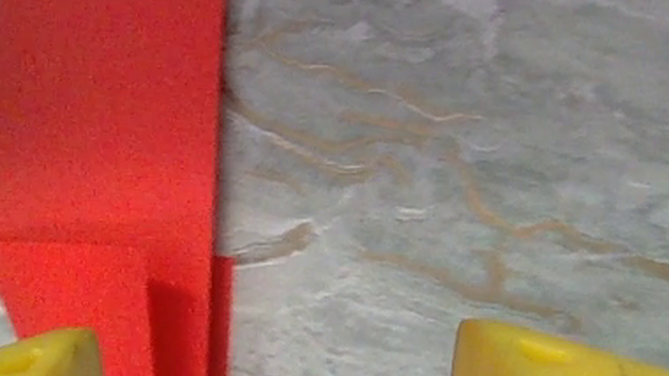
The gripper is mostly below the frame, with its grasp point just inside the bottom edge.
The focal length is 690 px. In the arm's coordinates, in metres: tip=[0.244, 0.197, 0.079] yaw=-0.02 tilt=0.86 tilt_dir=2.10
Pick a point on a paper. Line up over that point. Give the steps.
Paper: pixel (113, 133)
Where the gripper would land: (433, 329)
Offset right in the picture ≈ -0.089 m
Offset up in the picture ≈ 0.053 m
Picture right, in the arm's axes = (cos(yaw), sin(yaw)) = (cos(-0.02), sin(-0.02)) = (1.000, -0.020)
Picture up, in the arm's axes = (-sin(yaw), cos(yaw)) = (0.020, 1.000)
Move = offset right × picture right + offset up × picture up = -0.089 × (1.000, -0.020) + 0.053 × (0.020, 1.000) = (-0.088, 0.055) m
Goal = tip + move = (0.244, 0.197) + (-0.088, 0.055) = (0.156, 0.252) m
Distance to move = √((-0.088)² + 0.055²) = 0.104 m
Already lined up (within 0.02 m)? 0.104 ≥ 0.02, so no
